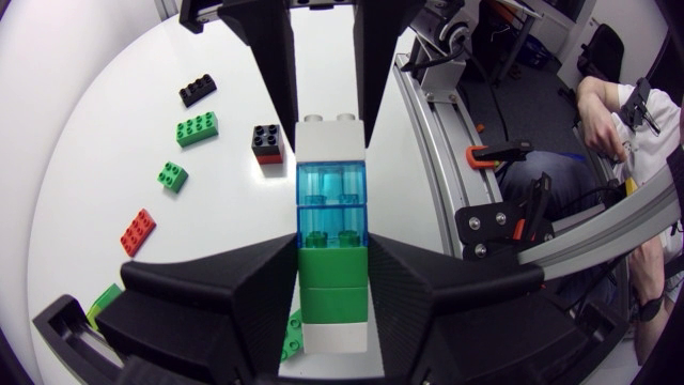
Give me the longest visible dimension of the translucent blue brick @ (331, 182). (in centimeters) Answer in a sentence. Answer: The longest side of the translucent blue brick @ (331, 182) is approximately 3.0 centimetres.
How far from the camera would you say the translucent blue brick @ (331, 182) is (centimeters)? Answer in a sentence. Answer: The estimated depth of the translucent blue brick @ (331, 182) from the camera is 10.9 centimetres.
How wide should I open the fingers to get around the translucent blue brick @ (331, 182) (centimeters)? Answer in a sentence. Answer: A gripper closing on the translucent blue brick @ (331, 182) needs an opening of about 1.9 centimetres.
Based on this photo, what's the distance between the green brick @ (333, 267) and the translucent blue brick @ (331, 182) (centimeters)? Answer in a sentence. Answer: Measured point to point, the green brick @ (333, 267) and the translucent blue brick @ (331, 182) are 3.8 centimetres apart.
